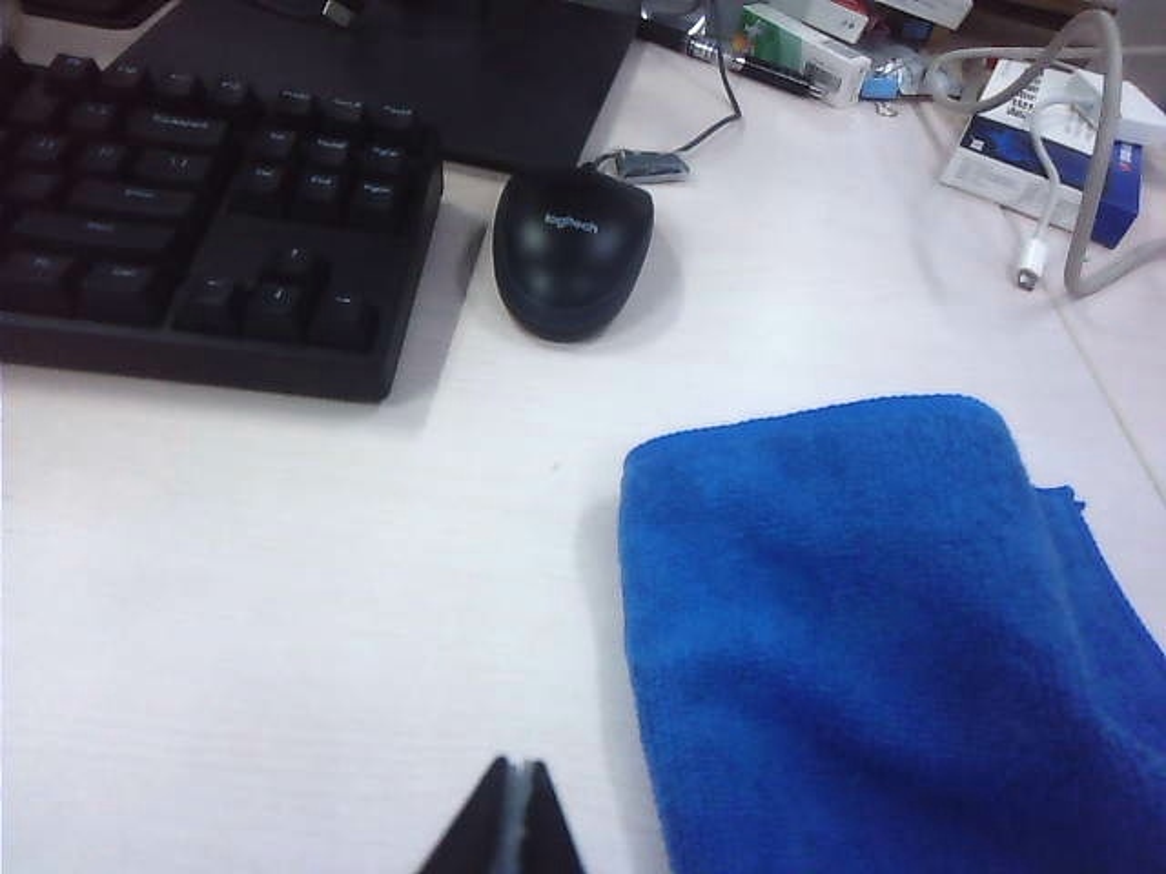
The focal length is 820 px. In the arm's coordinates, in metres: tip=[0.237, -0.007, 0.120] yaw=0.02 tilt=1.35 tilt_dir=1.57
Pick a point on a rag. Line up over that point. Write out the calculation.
Rag: pixel (875, 640)
Where the gripper would land: below the picture
Error right in the picture ≈ 0.079 m
Error up in the picture ≈ 0.066 m
Picture right, in the arm's axes = (cos(yaw), sin(yaw)) = (cos(0.02), sin(0.02)) = (1.000, 0.020)
Picture up, in the arm's axes = (-sin(yaw), cos(yaw)) = (-0.020, 1.000)
Move = error right × picture right + error up × picture up = 0.079 × (1.000, 0.020) + 0.066 × (-0.020, 1.000) = (0.078, 0.068) m
New position = tip + move = (0.237, -0.007) + (0.078, 0.068) = (0.315, 0.061) m
Distance to move = √(0.078² + 0.068²) = 0.103 m
Lined up already (within 0.02 m)? 0.103 ≥ 0.02, so no
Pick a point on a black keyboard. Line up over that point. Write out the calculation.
Black keyboard: pixel (203, 219)
Where the gripper would land: below the picture
Error right in the picture ≈ -0.123 m
Error up in the picture ≈ 0.212 m
Picture right, in the arm's axes = (cos(yaw), sin(yaw)) = (cos(0.02), sin(0.02)) = (1.000, 0.020)
Picture up, in the arm's axes = (-sin(yaw), cos(yaw)) = (-0.020, 1.000)
Move = error right × picture right + error up × picture up = -0.123 × (1.000, 0.020) + 0.212 × (-0.020, 1.000) = (-0.127, 0.210) m
New position = tip + move = (0.237, -0.007) + (-0.127, 0.210) = (0.110, 0.203) m
Distance to move = √((-0.127)² + 0.210²) = 0.245 m
Lined up already (within 0.02 m)? 0.245 ≥ 0.02, so no
